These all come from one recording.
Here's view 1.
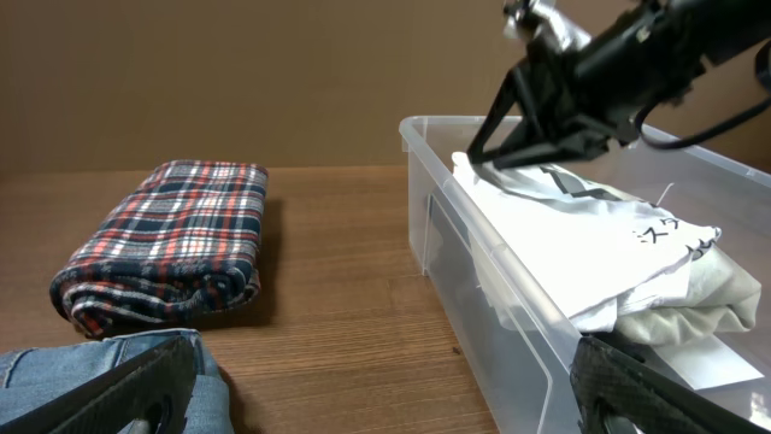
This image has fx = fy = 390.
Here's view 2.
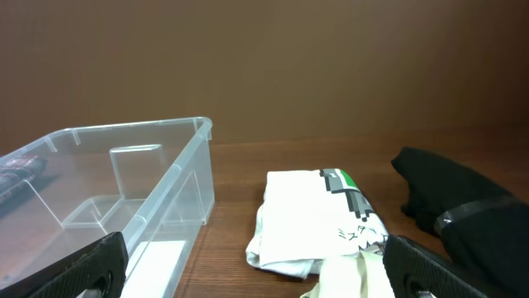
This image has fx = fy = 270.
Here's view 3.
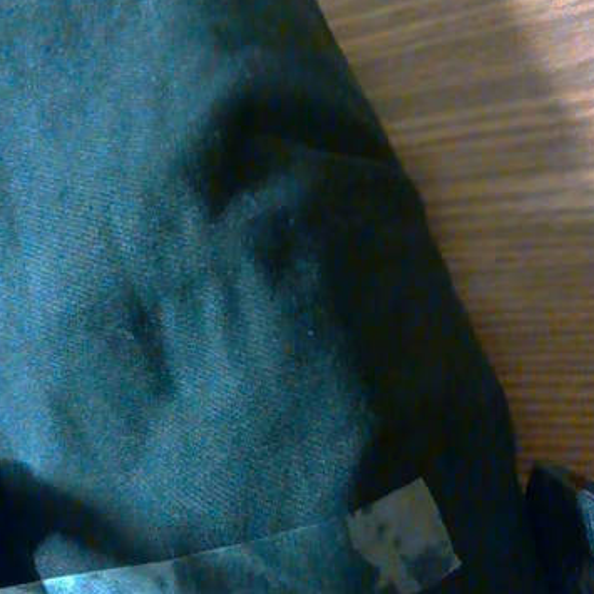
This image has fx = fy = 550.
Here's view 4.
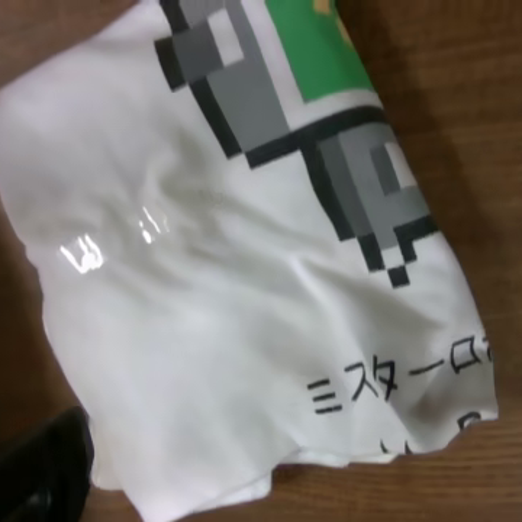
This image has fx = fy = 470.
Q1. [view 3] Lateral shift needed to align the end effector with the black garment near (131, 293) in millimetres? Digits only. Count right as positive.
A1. -23

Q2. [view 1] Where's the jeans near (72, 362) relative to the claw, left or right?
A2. left

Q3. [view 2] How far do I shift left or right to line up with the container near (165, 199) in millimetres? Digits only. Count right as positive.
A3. -93

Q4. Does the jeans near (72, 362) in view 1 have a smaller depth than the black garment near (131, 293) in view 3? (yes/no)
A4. no

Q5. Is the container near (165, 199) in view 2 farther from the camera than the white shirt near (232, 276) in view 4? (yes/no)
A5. yes

